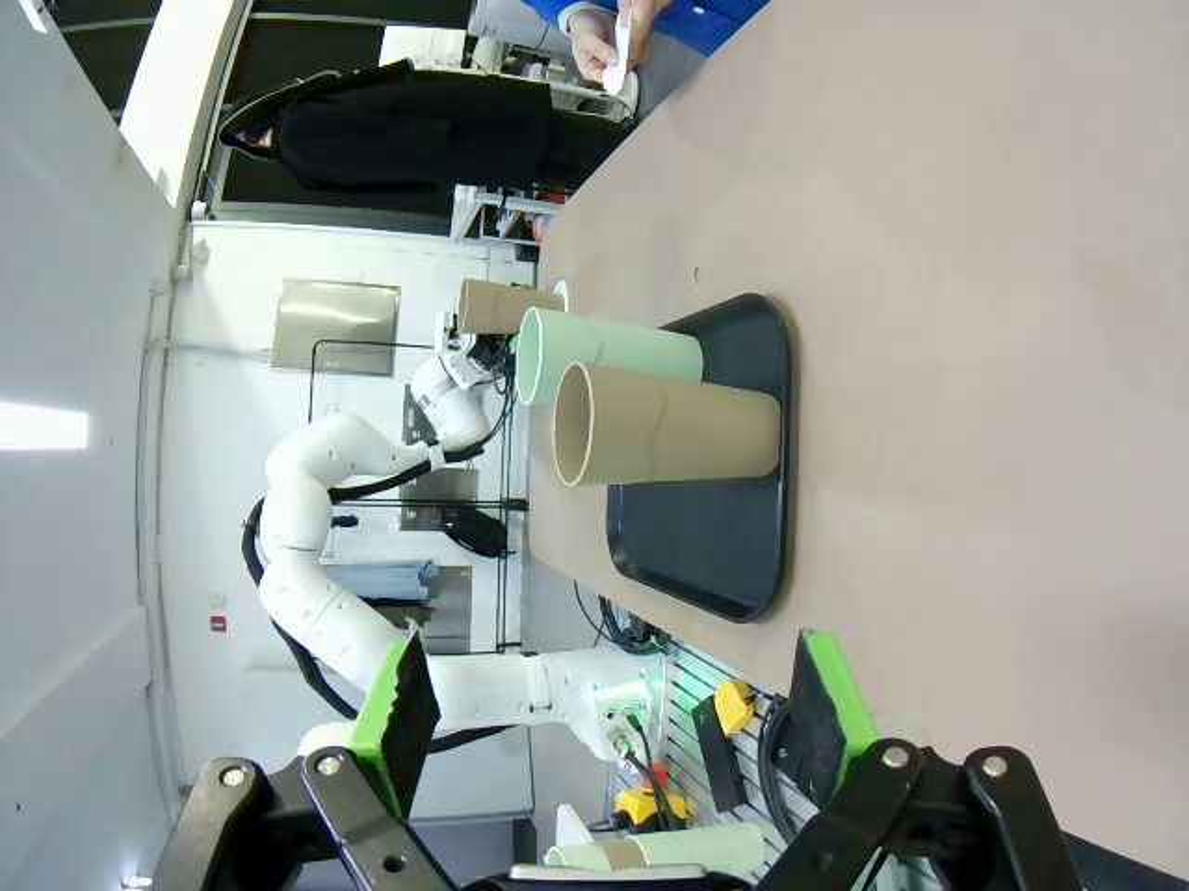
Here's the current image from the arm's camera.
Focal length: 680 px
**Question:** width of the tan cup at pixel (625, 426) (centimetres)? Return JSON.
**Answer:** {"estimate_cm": 6.9}

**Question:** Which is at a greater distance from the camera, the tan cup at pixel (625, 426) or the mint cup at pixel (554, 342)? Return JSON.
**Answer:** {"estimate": "mint cup"}

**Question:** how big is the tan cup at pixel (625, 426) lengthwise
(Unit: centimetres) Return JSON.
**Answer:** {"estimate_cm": 16.8}

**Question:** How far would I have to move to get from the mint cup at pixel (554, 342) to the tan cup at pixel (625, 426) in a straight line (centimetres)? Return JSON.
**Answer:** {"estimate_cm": 14.6}

